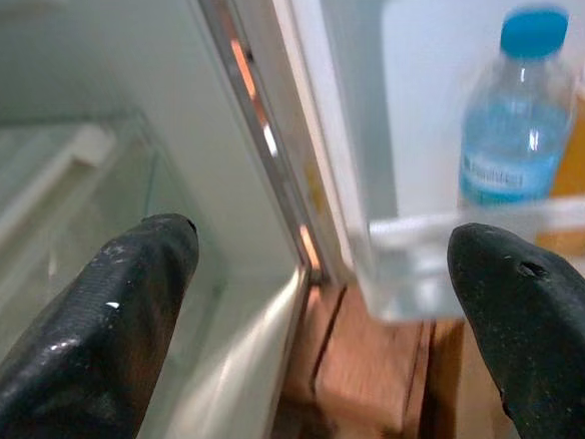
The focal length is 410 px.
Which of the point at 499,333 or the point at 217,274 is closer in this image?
the point at 499,333

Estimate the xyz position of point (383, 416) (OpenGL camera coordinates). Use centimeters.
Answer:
(9.2, -20.1, -41.3)

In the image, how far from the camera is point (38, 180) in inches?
9.95

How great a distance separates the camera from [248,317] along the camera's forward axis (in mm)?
427

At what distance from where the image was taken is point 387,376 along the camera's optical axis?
0.412 metres

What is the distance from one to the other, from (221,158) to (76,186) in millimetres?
114

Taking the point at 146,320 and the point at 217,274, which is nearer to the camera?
the point at 146,320

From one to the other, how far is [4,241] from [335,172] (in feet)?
0.628

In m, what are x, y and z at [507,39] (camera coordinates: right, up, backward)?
(0.118, 0.099, -0.220)

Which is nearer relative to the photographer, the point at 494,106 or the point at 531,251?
the point at 531,251

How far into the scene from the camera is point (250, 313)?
1.406ft

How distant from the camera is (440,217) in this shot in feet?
0.930

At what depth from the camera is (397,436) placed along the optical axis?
45.9cm

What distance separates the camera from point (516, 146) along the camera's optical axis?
0.253 metres

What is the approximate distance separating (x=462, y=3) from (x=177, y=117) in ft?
0.694

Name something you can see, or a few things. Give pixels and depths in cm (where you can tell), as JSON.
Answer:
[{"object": "water bottle", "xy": [513, 135]}, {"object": "reddish bricks", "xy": [358, 366], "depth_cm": 42.3}]

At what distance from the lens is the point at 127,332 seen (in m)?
0.065

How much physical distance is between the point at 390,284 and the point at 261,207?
136 mm
